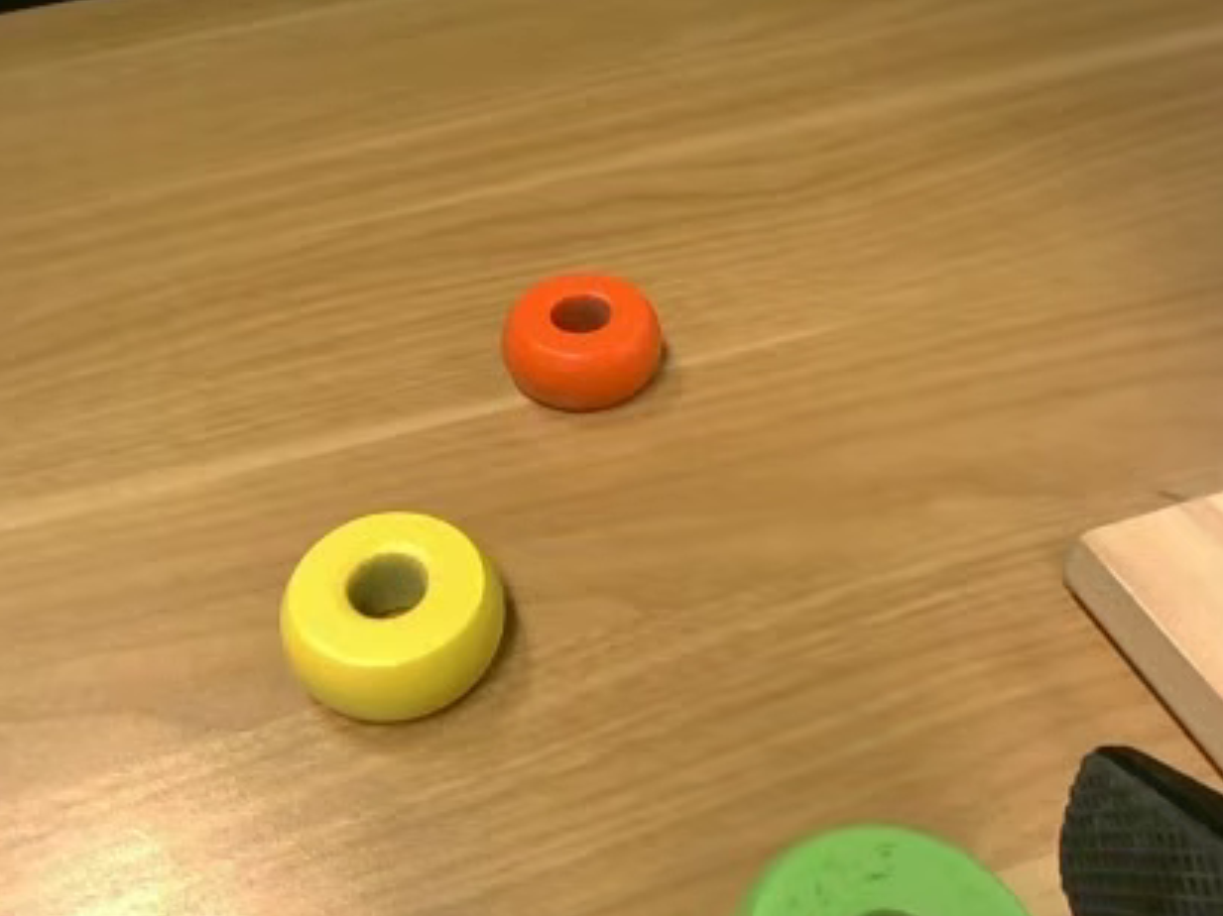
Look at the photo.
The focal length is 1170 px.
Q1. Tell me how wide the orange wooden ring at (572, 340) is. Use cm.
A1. Something like 4.2 cm.

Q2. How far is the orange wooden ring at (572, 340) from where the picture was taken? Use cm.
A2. About 30.9 cm.

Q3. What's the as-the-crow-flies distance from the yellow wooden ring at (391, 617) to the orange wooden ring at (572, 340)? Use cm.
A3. Estimated: 9.2 cm.

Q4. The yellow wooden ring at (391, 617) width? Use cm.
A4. Approximately 4.6 cm.

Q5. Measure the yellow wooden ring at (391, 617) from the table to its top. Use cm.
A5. I'd say 2.1 cm.

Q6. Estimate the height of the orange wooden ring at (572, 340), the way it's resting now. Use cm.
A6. It's 2.0 cm tall.

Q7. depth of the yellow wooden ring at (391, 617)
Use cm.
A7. 26.0 cm, roughly.

